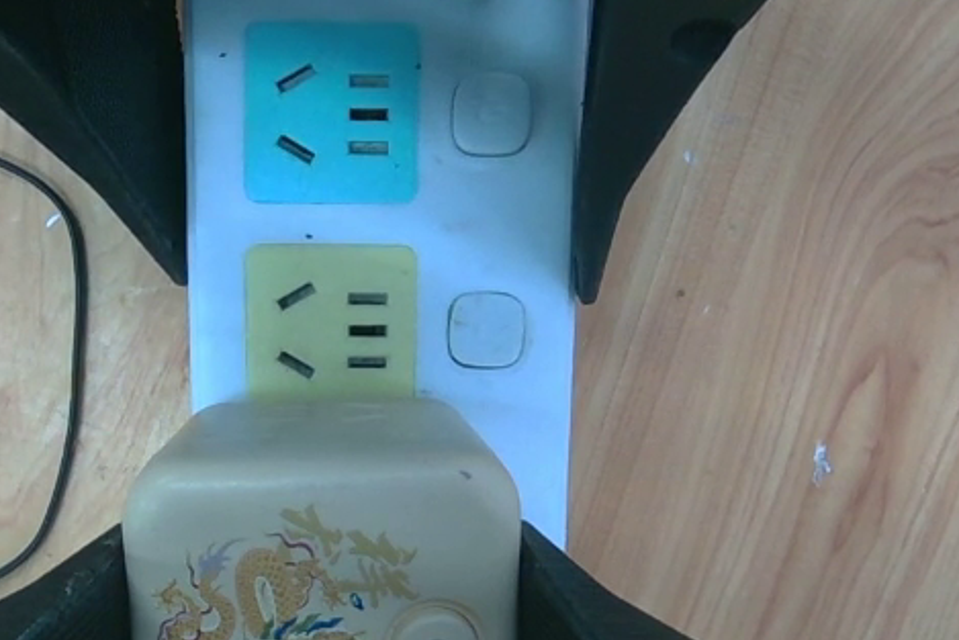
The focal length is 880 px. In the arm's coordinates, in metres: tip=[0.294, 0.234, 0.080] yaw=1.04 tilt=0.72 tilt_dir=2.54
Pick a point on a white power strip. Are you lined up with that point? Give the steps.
White power strip: at (471, 7)
Spot straight below the gripper: (329, 542)
Gap right in the image ≈ 0.028 m
Gap up in the image ≈ 0.095 m
Image right, in the arm's axes = (cos(yaw), sin(yaw)) = (cos(1.04), sin(1.04)) = (0.506, 0.862)
Image up, in the arm's axes = (-sin(yaw), cos(yaw)) = (-0.862, 0.506)
Move = gap right × image right + gap up × image up = 0.028 × (0.506, 0.862) + 0.095 × (-0.862, 0.506) = (-0.068, 0.072) m
Goal = tip + move = (0.294, 0.234) + (-0.068, 0.072) = (0.226, 0.306) m
Distance to move = √((-0.068)² + 0.072²) = 0.099 m
Lined up (within 0.02 m)? 0.099 ≥ 0.02, so no
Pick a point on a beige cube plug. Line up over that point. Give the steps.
Beige cube plug: at (320, 512)
Spot straight below the gripper: (329, 542)
Gap right in the image ≈ -0.002 m
Gap up in the image ≈ 0.013 m
Image right, in the arm's axes = (cos(yaw), sin(yaw)) = (cos(1.04), sin(1.04)) = (0.506, 0.862)
Image up, in the arm's axes = (-sin(yaw), cos(yaw)) = (-0.862, 0.506)
Move = gap right × image right + gap up × image up = -0.002 × (0.506, 0.862) + 0.013 × (-0.862, 0.506) = (-0.012, 0.005) m
Goal = tip + move = (0.294, 0.234) + (-0.012, 0.005) = (0.282, 0.239) m
Distance to move = √((-0.012)² + 0.005²) = 0.013 m
Already lined up (within 0.02 m)? 0.013 < 0.02, so yes
